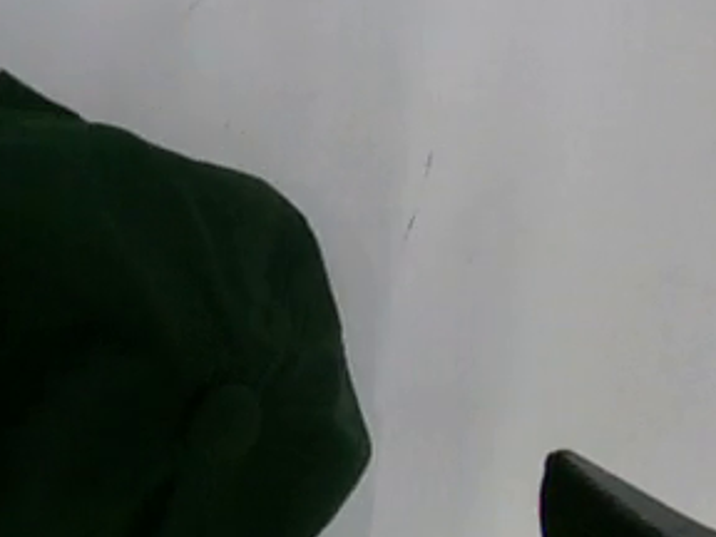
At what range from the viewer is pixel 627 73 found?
0.39 meters

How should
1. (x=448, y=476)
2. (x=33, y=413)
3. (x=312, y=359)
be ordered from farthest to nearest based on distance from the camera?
(x=448, y=476), (x=312, y=359), (x=33, y=413)

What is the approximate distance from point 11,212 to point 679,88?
0.30 m

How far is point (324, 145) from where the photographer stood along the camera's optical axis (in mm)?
390

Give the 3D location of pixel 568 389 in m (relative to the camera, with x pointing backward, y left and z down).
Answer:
(-0.372, -0.078, 0.046)

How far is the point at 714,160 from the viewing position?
1.271 feet

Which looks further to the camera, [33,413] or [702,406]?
[702,406]

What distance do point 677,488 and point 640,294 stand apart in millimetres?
73

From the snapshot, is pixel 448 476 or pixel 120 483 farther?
pixel 448 476

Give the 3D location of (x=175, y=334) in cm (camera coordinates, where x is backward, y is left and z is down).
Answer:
(-16.4, 3.1, 1.1)

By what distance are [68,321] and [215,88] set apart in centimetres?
24.6

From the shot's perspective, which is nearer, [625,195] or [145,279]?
[145,279]

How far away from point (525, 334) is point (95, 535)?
9.20 inches

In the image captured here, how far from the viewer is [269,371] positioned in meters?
0.17

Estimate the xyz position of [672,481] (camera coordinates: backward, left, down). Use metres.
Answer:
(-0.365, -0.116, 0.079)

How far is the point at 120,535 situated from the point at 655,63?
30.0cm

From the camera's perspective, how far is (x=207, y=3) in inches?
15.78

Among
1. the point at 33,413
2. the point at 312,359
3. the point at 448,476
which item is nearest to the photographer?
the point at 33,413

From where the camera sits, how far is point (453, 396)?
1.219ft

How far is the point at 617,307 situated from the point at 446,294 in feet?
0.21

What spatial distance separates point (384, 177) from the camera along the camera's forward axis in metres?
0.39

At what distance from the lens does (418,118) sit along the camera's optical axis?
0.39 m

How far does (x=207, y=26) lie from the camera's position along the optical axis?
1.310 ft
